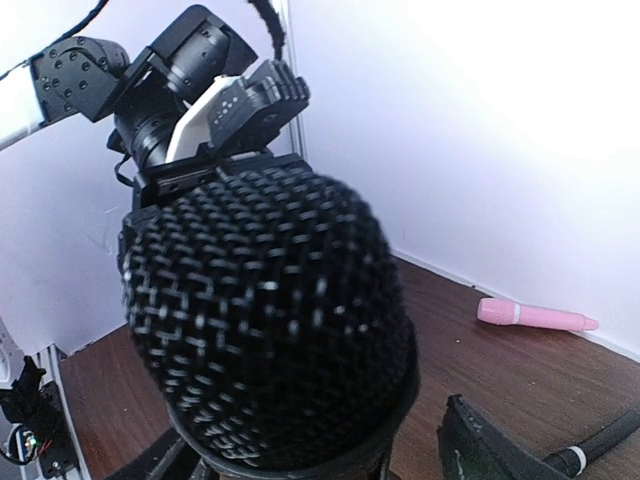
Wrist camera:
The estimated depth of the spot at pixel column 227, row 39 from the camera is 20.3 centimetres.
From the viewpoint of this photo, the spot at pixel column 275, row 319 is 4.5 centimetres away.
The camera is separated from the spot at pixel column 283, row 21 by 69.7 centimetres.
Of the spot at pixel column 424, row 31 and the spot at pixel column 417, row 410, the one with the larger depth is the spot at pixel column 424, row 31.
The range from the camera to the spot at pixel column 423, row 294 is 61.4 centimetres.
